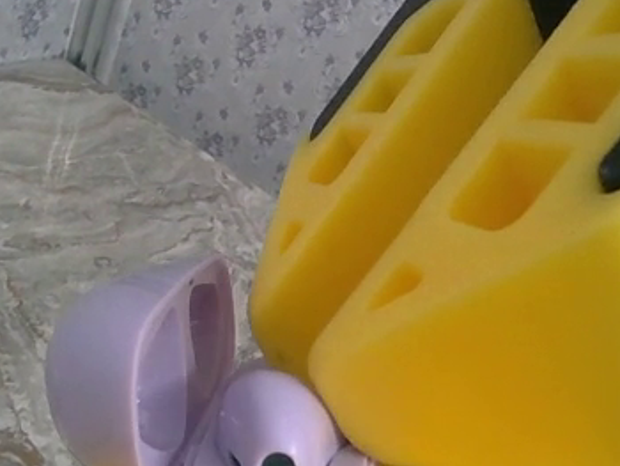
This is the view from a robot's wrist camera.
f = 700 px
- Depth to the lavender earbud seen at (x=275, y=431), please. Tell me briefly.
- Roughly 68 mm from the viewpoint.
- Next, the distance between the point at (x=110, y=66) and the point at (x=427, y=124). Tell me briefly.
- Around 802 mm.
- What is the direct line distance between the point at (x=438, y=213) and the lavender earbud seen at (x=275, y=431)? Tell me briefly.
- It's about 28 mm.
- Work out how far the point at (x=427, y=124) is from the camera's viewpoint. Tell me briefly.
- It's 93 mm away.
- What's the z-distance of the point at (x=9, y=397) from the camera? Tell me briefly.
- That's 367 mm.
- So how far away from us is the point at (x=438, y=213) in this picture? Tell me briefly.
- Roughly 73 mm from the viewpoint.
